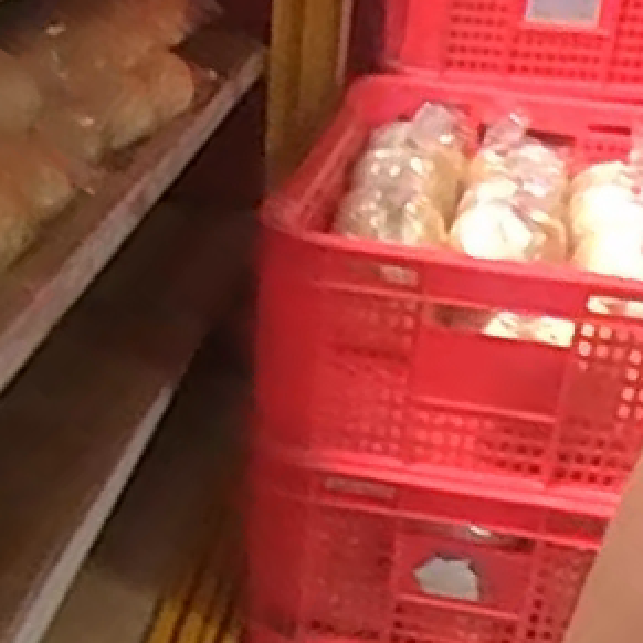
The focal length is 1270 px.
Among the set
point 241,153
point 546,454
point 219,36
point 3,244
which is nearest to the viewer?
point 3,244

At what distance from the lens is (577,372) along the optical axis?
2.959 feet

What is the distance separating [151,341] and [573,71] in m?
0.527

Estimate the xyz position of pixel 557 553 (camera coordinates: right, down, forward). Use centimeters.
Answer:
(18.2, 17.8, 96.1)

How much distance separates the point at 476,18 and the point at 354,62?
0.144 m

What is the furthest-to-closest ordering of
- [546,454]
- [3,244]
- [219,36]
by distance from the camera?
1. [219,36]
2. [546,454]
3. [3,244]

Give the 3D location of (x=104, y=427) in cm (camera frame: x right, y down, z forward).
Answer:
(-16.7, 8.2, 97.9)

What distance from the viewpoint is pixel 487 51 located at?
1.303 metres

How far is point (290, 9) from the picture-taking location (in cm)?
120.4

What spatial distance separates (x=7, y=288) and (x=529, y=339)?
1.329 feet

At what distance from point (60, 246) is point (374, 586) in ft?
1.347

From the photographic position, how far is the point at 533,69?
50.91 inches

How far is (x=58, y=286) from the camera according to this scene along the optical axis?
709 mm

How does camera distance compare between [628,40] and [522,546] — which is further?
[628,40]

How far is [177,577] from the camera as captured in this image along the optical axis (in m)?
1.110

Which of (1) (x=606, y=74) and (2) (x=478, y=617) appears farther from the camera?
(1) (x=606, y=74)

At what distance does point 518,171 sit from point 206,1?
0.333 meters

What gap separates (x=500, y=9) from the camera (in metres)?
1.302

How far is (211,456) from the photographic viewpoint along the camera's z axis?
1135mm

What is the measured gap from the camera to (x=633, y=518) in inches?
13.17

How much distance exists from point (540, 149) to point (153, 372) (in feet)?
1.400

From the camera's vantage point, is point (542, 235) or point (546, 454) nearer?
point (546, 454)

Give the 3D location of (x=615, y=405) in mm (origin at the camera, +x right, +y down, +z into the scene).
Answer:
(211, 60, 906)
